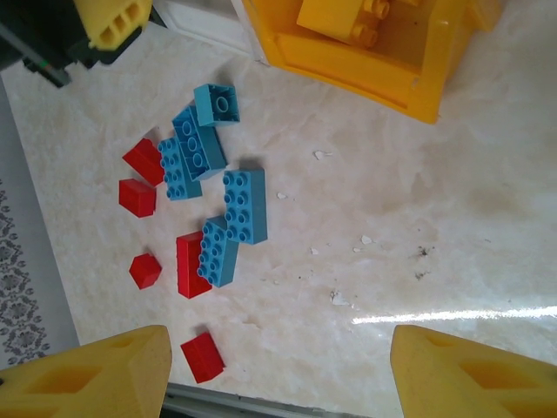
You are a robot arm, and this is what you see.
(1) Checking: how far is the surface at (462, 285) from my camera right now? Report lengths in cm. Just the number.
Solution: 21.4
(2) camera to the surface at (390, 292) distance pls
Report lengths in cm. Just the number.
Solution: 24.6
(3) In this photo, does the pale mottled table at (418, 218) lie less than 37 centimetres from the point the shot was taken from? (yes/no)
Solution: yes
